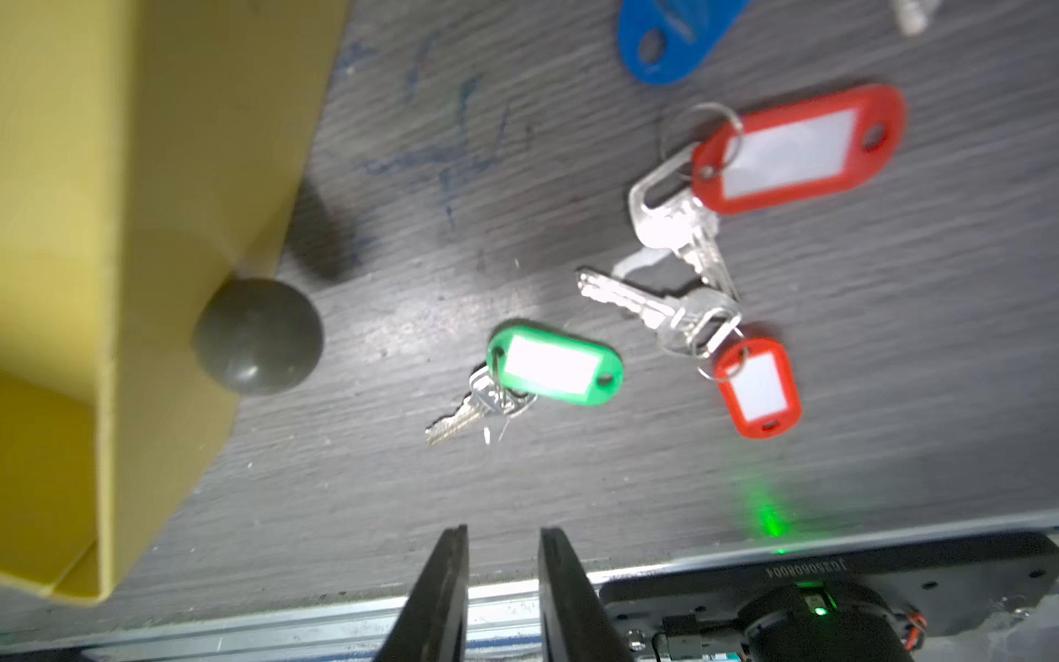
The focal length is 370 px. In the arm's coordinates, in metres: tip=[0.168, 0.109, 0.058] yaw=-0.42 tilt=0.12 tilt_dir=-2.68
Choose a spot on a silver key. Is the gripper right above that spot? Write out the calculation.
Silver key: pixel (491, 401)
Where the gripper would land: (525, 399)
Offset right in the image ~ -0.013 m
Offset up in the image ~ -0.001 m
Image right, in the arm's axes = (cos(yaw), sin(yaw)) = (cos(-0.42), sin(-0.42)) = (0.913, -0.408)
Image up, in the arm's axes = (-sin(yaw), cos(yaw)) = (0.408, 0.913)
Move = offset right * image right + offset up * image up = -0.013 * (0.913, -0.408) + (-0.001) * (0.408, 0.913) = (-0.012, 0.004) m
Target = tip + move = (0.168, 0.109) + (-0.012, 0.004) = (0.156, 0.113) m
Distance to move = sqrt((-0.012)**2 + 0.004**2) = 0.013 m
Lined up (within 0.02 m)? 0.013 < 0.02, so yes
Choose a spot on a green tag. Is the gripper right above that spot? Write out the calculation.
Green tag: pixel (556, 366)
Where the gripper would land: (525, 399)
Offset right in the image ~ 0.011 m
Offset up in the image ~ 0.016 m
Image right, in the arm's axes = (cos(yaw), sin(yaw)) = (cos(-0.42), sin(-0.42)) = (0.913, -0.408)
Image up, in the arm's axes = (-sin(yaw), cos(yaw)) = (0.408, 0.913)
Move = offset right * image right + offset up * image up = 0.011 * (0.913, -0.408) + 0.016 * (0.408, 0.913) = (0.017, 0.010) m
Target = tip + move = (0.168, 0.109) + (0.017, 0.010) = (0.185, 0.119) m
Distance to move = sqrt(0.017**2 + 0.010**2) = 0.01972 m
Lined up (within 0.02 m)? 0.01972 < 0.02, so yes
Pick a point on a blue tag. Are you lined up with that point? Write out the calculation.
Blue tag: pixel (693, 23)
Where the gripper would land: (525, 399)
Offset right in the image ~ 0.035 m
Offset up in the image ~ 0.104 m
Image right, in the arm's axes = (cos(yaw), sin(yaw)) = (cos(-0.42), sin(-0.42)) = (0.913, -0.408)
Image up, in the arm's axes = (-sin(yaw), cos(yaw)) = (0.408, 0.913)
Move = offset right * image right + offset up * image up = 0.035 * (0.913, -0.408) + 0.104 * (0.408, 0.913) = (0.074, 0.081) m
Target = tip + move = (0.168, 0.109) + (0.074, 0.081) = (0.242, 0.190) m
Distance to move = sqrt(0.074**2 + 0.081**2) = 0.110 m
Lined up (within 0.02 m)? 0.110 >= 0.02, so no
